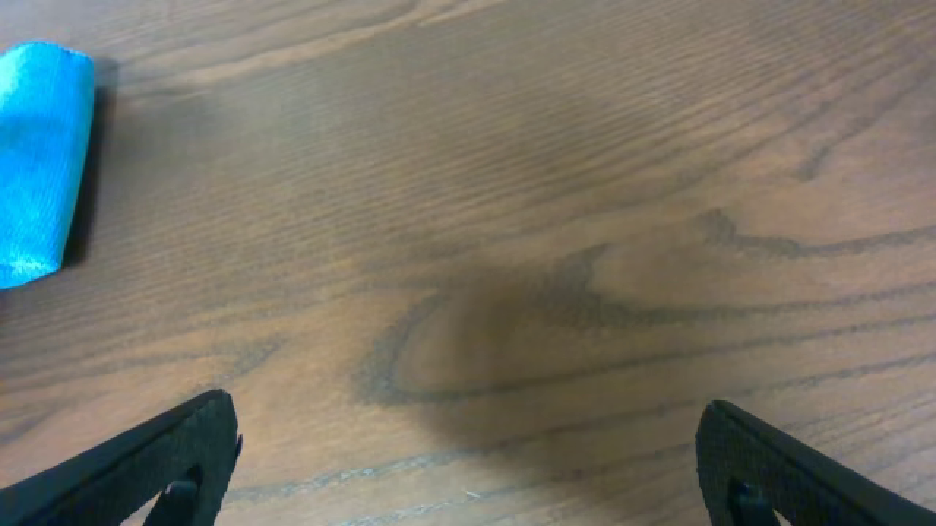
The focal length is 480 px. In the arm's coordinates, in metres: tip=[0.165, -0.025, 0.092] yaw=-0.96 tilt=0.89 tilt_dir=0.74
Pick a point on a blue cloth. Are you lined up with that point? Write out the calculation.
Blue cloth: at (47, 73)
Spot straight below the gripper: (503, 463)
Gap right in the image ≈ -0.263 m
Gap up in the image ≈ 0.210 m
Image right, in the arm's axes = (cos(yaw), sin(yaw)) = (cos(-0.96), sin(-0.96)) = (0.574, -0.819)
Image up, in the arm's axes = (-sin(yaw), cos(yaw)) = (0.819, 0.574)
Move = gap right · image right + gap up · image up = -0.263 · (0.574, -0.819) + 0.210 · (0.819, 0.574) = (0.021, 0.336) m
New position = tip + move = (0.165, -0.025) + (0.021, 0.336) = (0.186, 0.311) m
Distance to move = √(0.021² + 0.336²) = 0.337 m
Lined up (within 0.02 m)? 0.337 ≥ 0.02, so no
